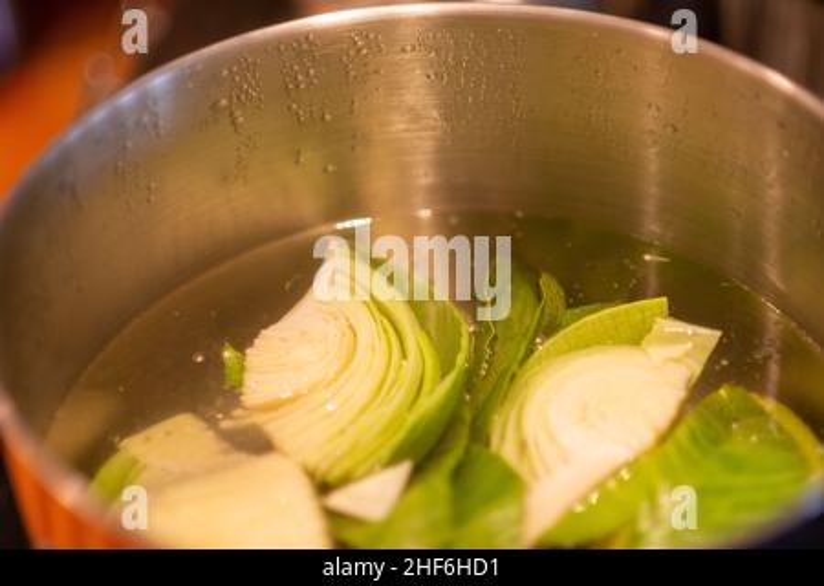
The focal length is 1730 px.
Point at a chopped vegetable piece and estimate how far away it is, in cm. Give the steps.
Pixel: (370, 493)
Opposite edges: (330, 510), (411, 471)
Size in pixels = √((411 - 330)² + (510 - 471)²) = 90 px
Real size ≈ 3.5 cm
Depth = focal length · real size / size in pixels = 1730 · 3.5 / 90 = 67.3 cm
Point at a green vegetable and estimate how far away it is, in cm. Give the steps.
Pixel: (596, 401)
Opposite edges: (522, 475), (676, 321)
Size in pixels = √((676 - 522)² + (475 - 321)²) = 218 px
Real size ≈ 8.8 cm
Depth = focal length · real size / size in pixels = 1730 · 8.8 / 218 = 69.8 cm
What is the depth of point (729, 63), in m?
0.751
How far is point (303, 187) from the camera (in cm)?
83.6
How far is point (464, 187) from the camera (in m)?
0.855
